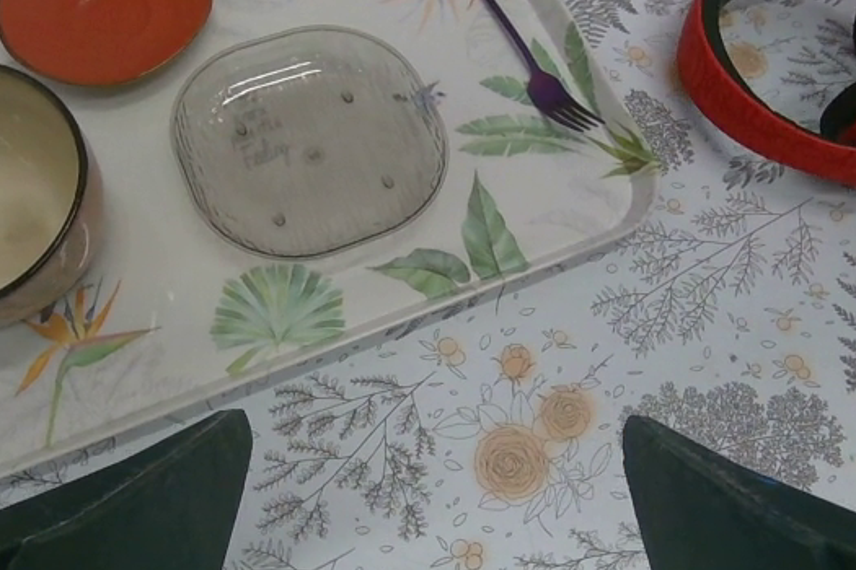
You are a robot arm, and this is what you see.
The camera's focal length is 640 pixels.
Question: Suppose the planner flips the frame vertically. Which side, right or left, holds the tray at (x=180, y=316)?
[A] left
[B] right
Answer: [A] left

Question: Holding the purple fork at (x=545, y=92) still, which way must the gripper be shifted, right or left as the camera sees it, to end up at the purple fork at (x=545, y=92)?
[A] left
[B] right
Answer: [B] right

